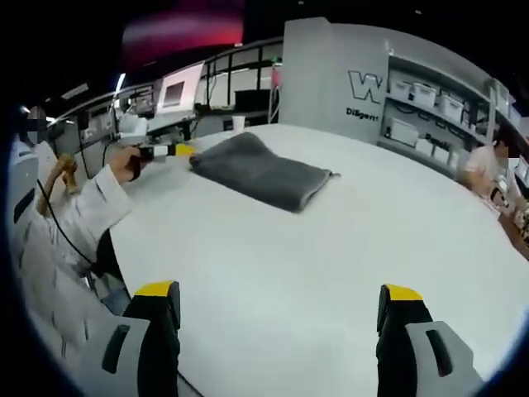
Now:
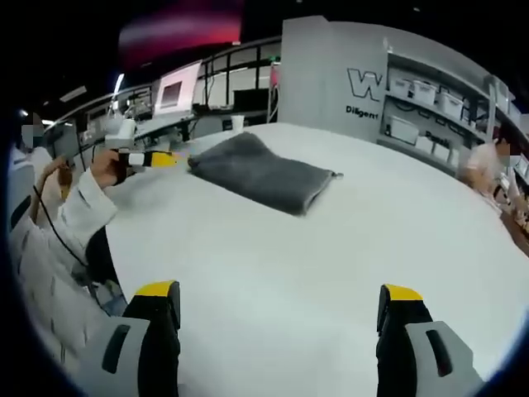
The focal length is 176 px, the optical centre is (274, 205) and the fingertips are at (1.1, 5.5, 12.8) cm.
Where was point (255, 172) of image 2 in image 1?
[254, 171]
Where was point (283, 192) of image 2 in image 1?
[280, 190]
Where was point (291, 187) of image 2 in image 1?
[289, 185]
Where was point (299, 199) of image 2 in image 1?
[296, 197]
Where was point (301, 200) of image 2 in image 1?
[298, 198]
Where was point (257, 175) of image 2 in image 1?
[256, 174]
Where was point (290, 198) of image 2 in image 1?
[287, 196]
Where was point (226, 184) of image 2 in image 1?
[227, 182]
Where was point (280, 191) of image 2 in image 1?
[278, 189]
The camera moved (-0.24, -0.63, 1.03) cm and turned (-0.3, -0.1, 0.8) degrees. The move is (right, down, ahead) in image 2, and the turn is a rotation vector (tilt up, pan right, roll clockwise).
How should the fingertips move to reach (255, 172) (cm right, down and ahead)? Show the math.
Match in image 1: (254, 171)
Lens distortion: small
Corrected for the turn = (254, 171) rotated by (0.3, 0.1, -0.8) degrees = (254, 170)
Parallax in y = 170 − 172 = -2 px, too small to triangulate
Estimated depth ≈ 35.8 cm
Right of the camera ≈ -3.8 cm
Down from the camera ≈ -6.9 cm
Offset = (right, down, depth) − fingertips = (-3.8, -6.9, 35.8) − (1.1, 5.5, 12.8) = (-4.9, -12.4, 23.0) cm
Between the fingers? no
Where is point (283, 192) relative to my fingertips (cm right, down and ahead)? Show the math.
Match in image 1: (280, 190)
Lens distortion: small
Corrected for the turn = (280, 190) rotated by (0.3, 0.1, -0.8) degrees = (280, 189)
Parallax in x = 280 − 283 = -3 px, too small to triangulate
Estimated depth ≈ 30.6 cm
Right of the camera = (x − centre x) × depth ÷ focal length = (283 − 274) × 30.6 ÷ 176 = 1.6 cm
Down from the camera = (y − centre y) × depth ÷ focal length = (192 − 205) × 30.6 ÷ 176 = -2.3 cm
Offset = (right, down, depth) − fingertips = (1.6, -2.3, 30.6) − (1.1, 5.5, 12.8) = (0.5, -7.8, 17.8) cm
Between the fingers? no
